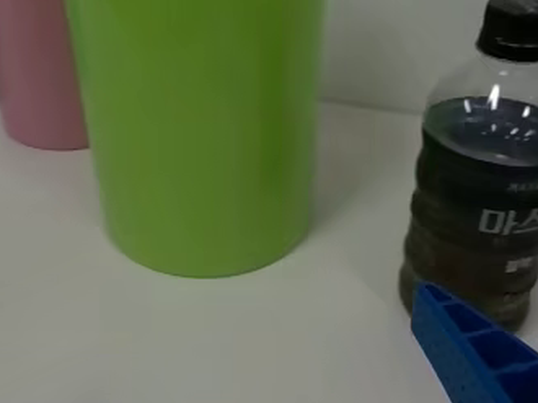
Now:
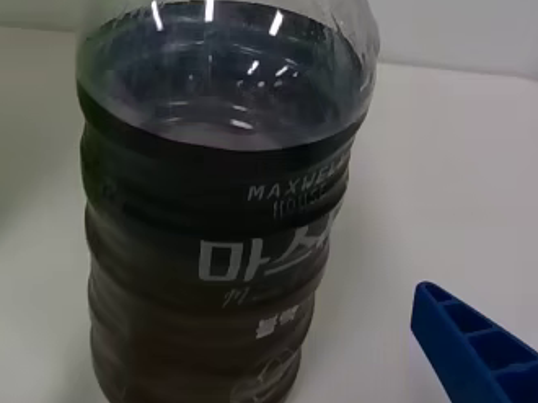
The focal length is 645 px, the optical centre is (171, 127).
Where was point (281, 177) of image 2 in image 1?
[526, 180]
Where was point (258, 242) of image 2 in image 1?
[512, 212]
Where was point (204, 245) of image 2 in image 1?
[485, 211]
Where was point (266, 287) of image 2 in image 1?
[513, 240]
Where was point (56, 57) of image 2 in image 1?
[351, 122]
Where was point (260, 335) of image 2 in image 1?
[507, 270]
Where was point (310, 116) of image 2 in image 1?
out of view
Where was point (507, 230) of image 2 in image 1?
out of view
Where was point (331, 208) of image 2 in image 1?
out of view
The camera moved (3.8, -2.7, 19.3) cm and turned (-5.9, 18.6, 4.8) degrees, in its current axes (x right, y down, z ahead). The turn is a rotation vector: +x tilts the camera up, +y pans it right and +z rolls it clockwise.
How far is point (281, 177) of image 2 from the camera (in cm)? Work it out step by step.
Same point in image 1: (526, 180)
Lens distortion: small
Corrected for the turn = (526, 180) rotated by (5.9, -18.6, -4.8) degrees = (287, 92)
Shift in y = 92 - 177 = -85 px
Pixels from centre = 92 - 127 = -35 px
Depth = (focal length × move down - pixels from centre × move ahead) / shift = (645 × (-2.7) - (-35) × 19.3) / (-85) = (-1741.5 - (-675.5)) / (-85) = -1066 / (-85) = 12.5 cm
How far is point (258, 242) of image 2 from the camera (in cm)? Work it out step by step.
Same point in image 1: (512, 212)
Lens distortion: small
Corrected for the turn = (512, 212) rotated by (5.9, -18.6, -4.8) degrees = (278, 122)
Shift in y = 122 - 242 = -120 px
Pixels from centre = 122 - 127 = -5 px
Depth = (focal length × move down - pixels from centre × move ahead) / shift = (645 × (-2.7) - (-5) × 19.3) / (-120) = (-1741.5 - (-96.5)) / (-120) = -1645 / (-120) = 13.7 cm
